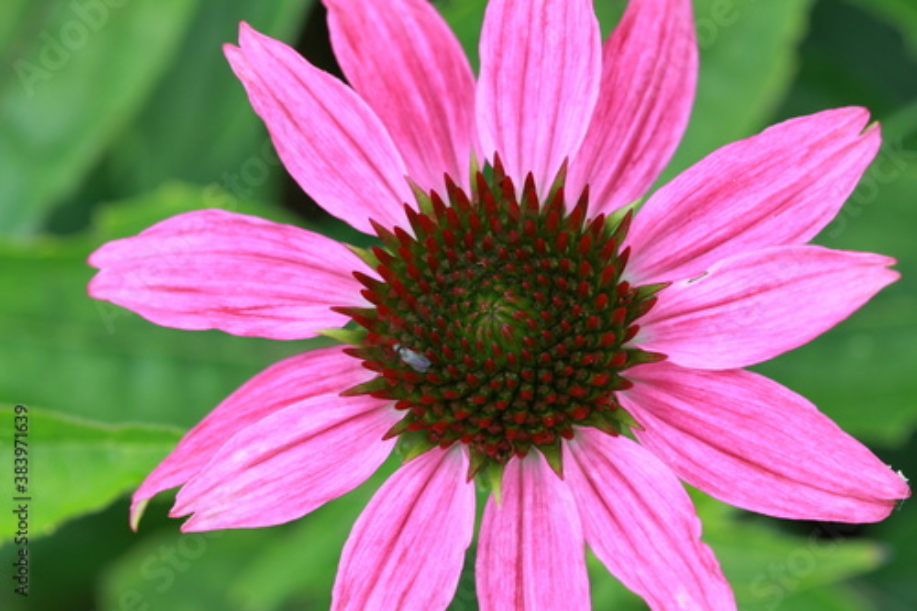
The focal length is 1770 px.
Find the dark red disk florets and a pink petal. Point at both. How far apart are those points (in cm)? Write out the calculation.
Dark red disk florets: at (501, 322), depth ≈ 17.7 cm
Pink petal: at (758, 444), depth ≈ 16.2 cm
Gap in the image plane ≈ 2.6 cm
Depth gap = 17.7 - 16.2 = 1.5 cm
Straight-line distance = √(gap in the image plane² + depth gap²) = √(2.6² + 1.5²) = 3.0 cm
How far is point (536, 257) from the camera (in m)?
0.182
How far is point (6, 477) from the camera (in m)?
0.182
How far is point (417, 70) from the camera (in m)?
0.179
